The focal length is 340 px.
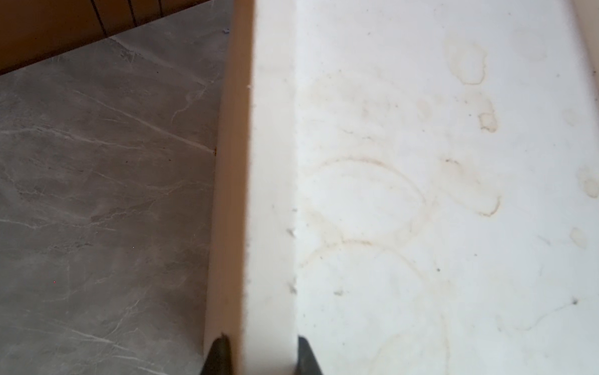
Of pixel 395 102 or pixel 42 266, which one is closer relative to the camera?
pixel 395 102

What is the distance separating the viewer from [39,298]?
11.68 inches

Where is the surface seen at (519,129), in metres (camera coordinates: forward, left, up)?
(0.156, -0.095, 0.025)

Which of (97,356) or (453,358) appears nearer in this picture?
(453,358)

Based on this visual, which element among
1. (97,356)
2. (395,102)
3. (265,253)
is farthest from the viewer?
(97,356)

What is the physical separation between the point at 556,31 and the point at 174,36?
0.36 m

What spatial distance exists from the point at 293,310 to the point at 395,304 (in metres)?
0.06

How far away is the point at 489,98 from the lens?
0.507 feet

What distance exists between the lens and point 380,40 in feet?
0.47

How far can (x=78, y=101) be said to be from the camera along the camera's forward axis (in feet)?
1.11

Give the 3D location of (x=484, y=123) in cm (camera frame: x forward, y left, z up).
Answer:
(15.1, -7.8, 2.6)

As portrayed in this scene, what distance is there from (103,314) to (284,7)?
12.66 inches

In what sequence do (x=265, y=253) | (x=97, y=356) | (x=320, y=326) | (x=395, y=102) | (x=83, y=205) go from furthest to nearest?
1. (x=83, y=205)
2. (x=97, y=356)
3. (x=395, y=102)
4. (x=320, y=326)
5. (x=265, y=253)

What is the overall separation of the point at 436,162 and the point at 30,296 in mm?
357

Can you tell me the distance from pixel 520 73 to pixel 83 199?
1.192ft

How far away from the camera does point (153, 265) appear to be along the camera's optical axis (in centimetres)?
32.8

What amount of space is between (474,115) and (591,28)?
0.09 meters

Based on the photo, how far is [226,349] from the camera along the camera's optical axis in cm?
8.3

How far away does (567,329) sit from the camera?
0.14 meters

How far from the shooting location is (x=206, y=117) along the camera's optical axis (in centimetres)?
37.2

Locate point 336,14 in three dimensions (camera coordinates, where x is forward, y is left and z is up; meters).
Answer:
(0.138, -0.015, 0.068)

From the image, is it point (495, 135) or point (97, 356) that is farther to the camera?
point (97, 356)

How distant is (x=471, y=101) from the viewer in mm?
151
